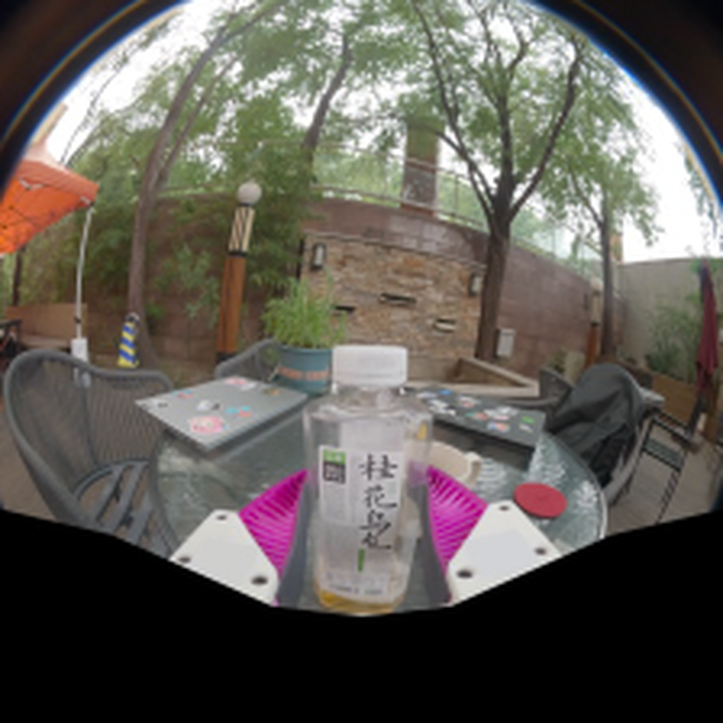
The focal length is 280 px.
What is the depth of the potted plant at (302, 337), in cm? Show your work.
Real size ≈ 17.2 cm
Edge pixels: (272, 337), (343, 337)
Size in pixels = 343 − 272 = 71 px
Depth = focal length × real size / size in pixels = 280 × 17.2 / 71 = 67.8 cm
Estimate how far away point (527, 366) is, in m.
3.840
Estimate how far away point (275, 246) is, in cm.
233.5
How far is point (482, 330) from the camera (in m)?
3.537
